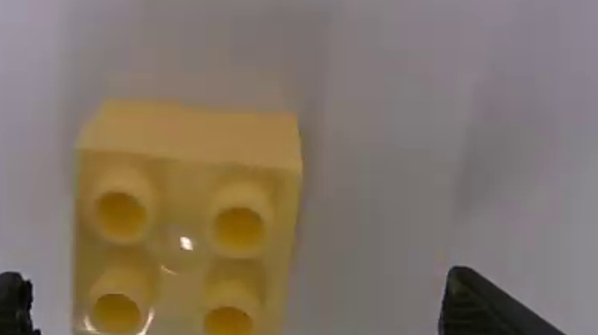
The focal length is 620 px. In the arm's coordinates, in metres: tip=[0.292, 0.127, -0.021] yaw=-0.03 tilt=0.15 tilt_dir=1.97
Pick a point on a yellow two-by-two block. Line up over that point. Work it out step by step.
Yellow two-by-two block: pixel (185, 239)
Where the gripper would land: (237, 307)
Offset right in the image ≈ -0.007 m
Offset up in the image ≈ 0.014 m
Image right, in the arm's axes = (cos(yaw), sin(yaw)) = (cos(-0.03), sin(-0.03)) = (1.000, -0.030)
Image up, in the arm's axes = (-sin(yaw), cos(yaw)) = (0.030, 1.000)
Move = offset right × image right + offset up × image up = -0.007 × (1.000, -0.030) + 0.014 × (0.030, 1.000) = (-0.007, 0.014) m
Goal = tip + move = (0.292, 0.127) + (-0.007, 0.014) = (0.285, 0.141) m
Length of the move = √((-0.007)² + 0.014²) = 0.016 m
Lined up before moving (within 0.02 m)? 0.016 < 0.02, so yes
